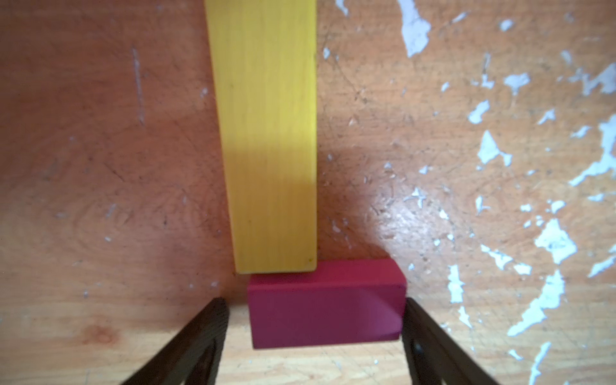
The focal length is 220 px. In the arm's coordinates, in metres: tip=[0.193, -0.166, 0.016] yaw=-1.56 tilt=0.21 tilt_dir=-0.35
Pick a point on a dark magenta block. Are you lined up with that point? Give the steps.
Dark magenta block: at (324, 305)
Where the gripper would land: (311, 308)
Offset right in the image: about 0.004 m
Offset up in the image: about 0.013 m
Image right, in the arm's axes = (cos(yaw), sin(yaw)) = (cos(-1.56), sin(-1.56)) = (0.011, -1.000)
Image up, in the arm's axes = (-sin(yaw), cos(yaw)) = (1.000, 0.011)
Move = offset right * image right + offset up * image up = 0.004 * (0.011, -1.000) + 0.013 * (1.000, 0.011) = (0.013, -0.004) m
Goal = tip + move = (0.193, -0.166) + (0.013, -0.004) = (0.206, -0.170) m
Distance to move = sqrt(0.013^2 + (-0.004)^2) = 0.014 m
Lined up (within 0.02 m)? 0.014 < 0.02, so yes
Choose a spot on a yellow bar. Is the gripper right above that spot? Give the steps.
Yellow bar: at (270, 133)
Where the gripper would land: (311, 308)
Offset right in the image: about -0.013 m
Offset up in the image: about 0.071 m
Image right, in the arm's axes = (cos(yaw), sin(yaw)) = (cos(-1.56), sin(-1.56)) = (0.011, -1.000)
Image up, in the arm's axes = (-sin(yaw), cos(yaw)) = (1.000, 0.011)
Move = offset right * image right + offset up * image up = -0.013 * (0.011, -1.000) + 0.071 * (1.000, 0.011) = (0.071, 0.014) m
Goal = tip + move = (0.193, -0.166) + (0.071, 0.014) = (0.264, -0.152) m
Distance to move = sqrt(0.071^2 + 0.014^2) = 0.072 m
Lined up (within 0.02 m)? 0.072 >= 0.02, so no
